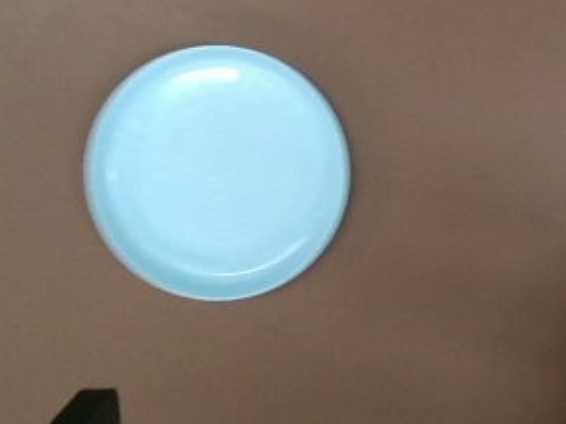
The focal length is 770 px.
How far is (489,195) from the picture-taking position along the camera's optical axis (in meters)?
0.580

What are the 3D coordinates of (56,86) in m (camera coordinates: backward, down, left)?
(-0.581, -0.093, 0.163)

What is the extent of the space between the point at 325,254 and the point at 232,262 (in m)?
0.070

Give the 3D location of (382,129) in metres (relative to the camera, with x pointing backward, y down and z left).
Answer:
(-0.576, -0.062, -0.076)

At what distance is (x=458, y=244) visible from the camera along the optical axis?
587mm

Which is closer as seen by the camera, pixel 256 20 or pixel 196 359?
pixel 256 20

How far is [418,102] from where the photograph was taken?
0.571m

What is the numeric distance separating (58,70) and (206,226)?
156mm

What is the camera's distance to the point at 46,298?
0.606 m

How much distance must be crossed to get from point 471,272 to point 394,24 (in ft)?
0.656

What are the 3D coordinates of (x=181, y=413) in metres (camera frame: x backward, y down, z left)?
(-0.615, 0.152, 0.075)

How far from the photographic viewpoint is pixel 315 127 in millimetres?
567

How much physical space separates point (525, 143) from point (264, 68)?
0.207 meters

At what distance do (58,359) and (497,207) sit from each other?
1.151 ft

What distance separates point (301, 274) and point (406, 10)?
215mm

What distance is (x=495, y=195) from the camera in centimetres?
58.0

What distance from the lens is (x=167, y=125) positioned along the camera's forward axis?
22.57 inches

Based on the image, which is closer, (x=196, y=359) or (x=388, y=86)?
(x=388, y=86)

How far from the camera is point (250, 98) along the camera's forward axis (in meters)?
0.568

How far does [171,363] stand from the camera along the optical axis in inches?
24.01
